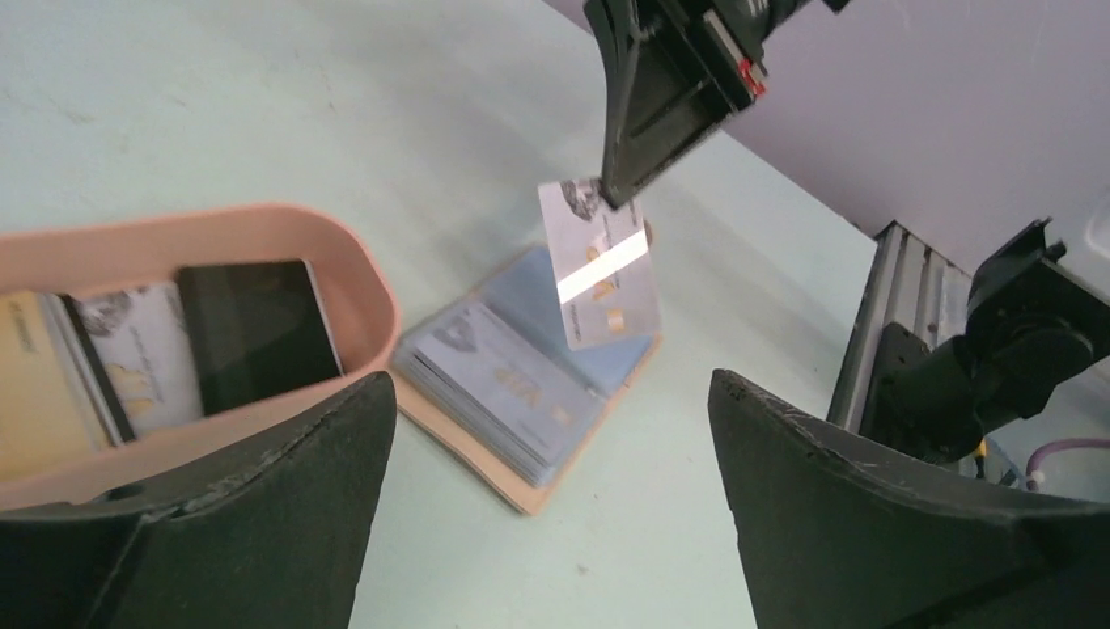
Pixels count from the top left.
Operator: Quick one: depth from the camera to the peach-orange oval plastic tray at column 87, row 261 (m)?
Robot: 0.227 m.
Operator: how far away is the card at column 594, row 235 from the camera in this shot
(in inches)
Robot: 11.4 in.
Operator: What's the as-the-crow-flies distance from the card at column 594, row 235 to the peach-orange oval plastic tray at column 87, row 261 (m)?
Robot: 0.221 m.
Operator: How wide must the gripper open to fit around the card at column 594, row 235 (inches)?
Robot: 2.0 in.
